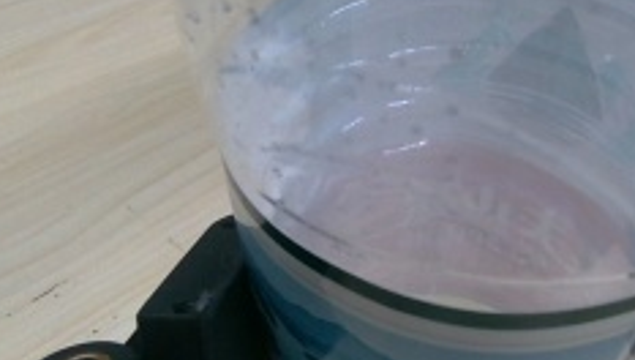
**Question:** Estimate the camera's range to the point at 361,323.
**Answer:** Around 6.2 cm.

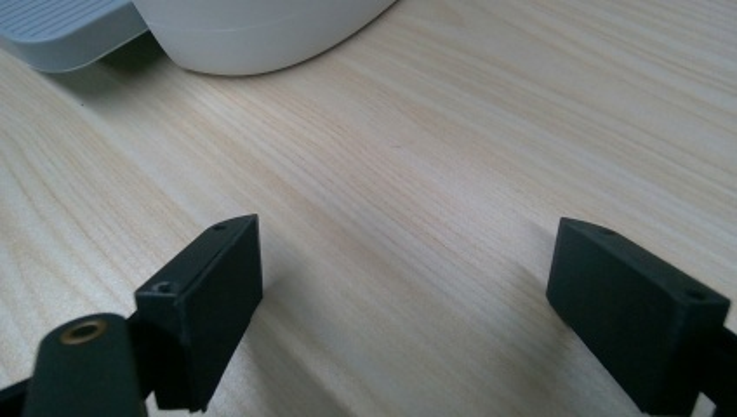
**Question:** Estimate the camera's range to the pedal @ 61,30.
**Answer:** Around 11.1 cm.

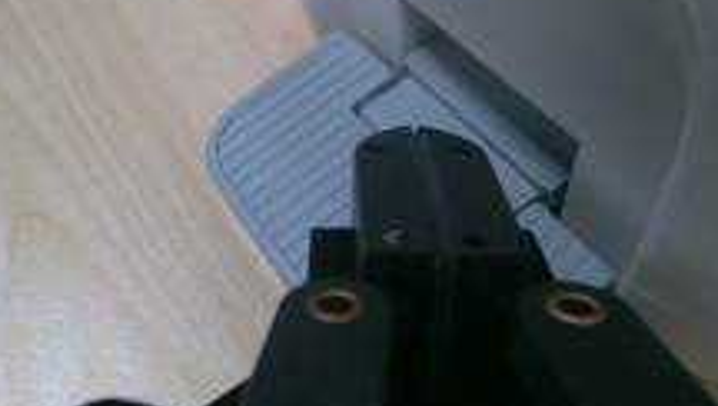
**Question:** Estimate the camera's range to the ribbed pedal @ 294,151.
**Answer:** Around 11.1 cm.

